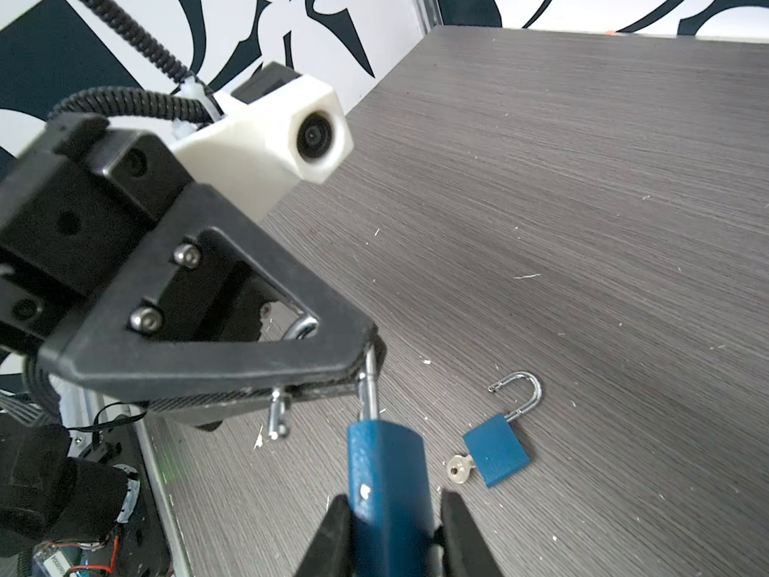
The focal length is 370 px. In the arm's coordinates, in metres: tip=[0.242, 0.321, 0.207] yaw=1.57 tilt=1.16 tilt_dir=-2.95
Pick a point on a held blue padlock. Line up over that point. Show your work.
Held blue padlock: at (385, 462)
Spot straight below the gripper: (394, 511)
Gap right in the picture: about 0.005 m (measured in the arm's xy plane; from this camera angle, the point appears left of the landing spot)
Gap up in the picture: about 0.006 m
Picture right, in the arm's axes = (cos(yaw), sin(yaw)) = (cos(1.57), sin(1.57)) = (0.001, 1.000)
Picture up, in the arm's axes = (-sin(yaw), cos(yaw)) = (-1.000, 0.001)
Move = gap right * picture right + gap up * picture up = 0.005 * (0.001, 1.000) + 0.006 * (-1.000, 0.001) = (-0.006, 0.005) m
Goal = tip + move = (0.242, 0.321) + (-0.006, 0.005) = (0.236, 0.326) m
Length of the move = sqrt((-0.006)^2 + 0.005^2) = 0.008 m
Lined up already (within 0.02 m)? 0.008 < 0.02, so yes
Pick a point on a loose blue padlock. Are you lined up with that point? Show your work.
Loose blue padlock: at (495, 450)
Spot straight below the gripper: (394, 511)
Gap right in the picture: about 0.000 m
Gap up in the picture: about 0.062 m
Picture right, in the arm's axes = (cos(yaw), sin(yaw)) = (cos(1.57), sin(1.57)) = (0.001, 1.000)
Picture up, in the arm's axes = (-sin(yaw), cos(yaw)) = (-1.000, 0.001)
Move = gap right * picture right + gap up * picture up = 0.000 * (0.001, 1.000) + 0.062 * (-1.000, 0.001) = (-0.062, 0.000) m
Goal = tip + move = (0.242, 0.321) + (-0.062, 0.000) = (0.180, 0.321) m
Length of the move = sqrt((-0.062)^2 + 0.000^2) = 0.062 m
Lined up (within 0.02 m)? 0.062 >= 0.02, so no
